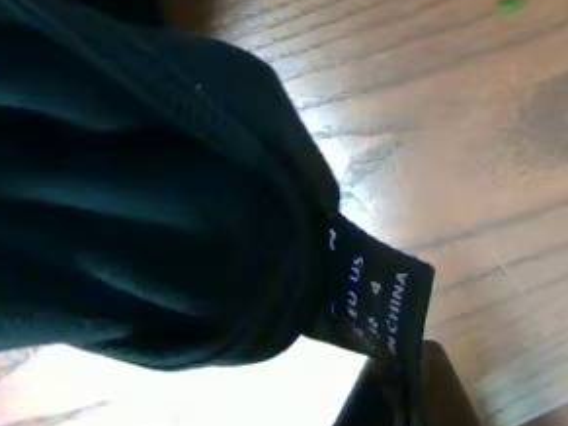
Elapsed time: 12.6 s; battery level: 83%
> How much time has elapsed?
The elapsed time is 12.6 s.
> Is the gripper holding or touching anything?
A dark gripper tip at the bottom edge appears to be touching the end of a fabric label.
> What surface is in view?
A wooden surface with visible grain.
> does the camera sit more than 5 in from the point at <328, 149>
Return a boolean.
true
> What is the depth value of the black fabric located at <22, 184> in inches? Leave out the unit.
7
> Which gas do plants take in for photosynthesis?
Plants take in carbon dioxide for photosynthesis.
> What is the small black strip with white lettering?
It is a clothing label with sizing and origin text.
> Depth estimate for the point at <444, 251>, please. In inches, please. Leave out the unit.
9
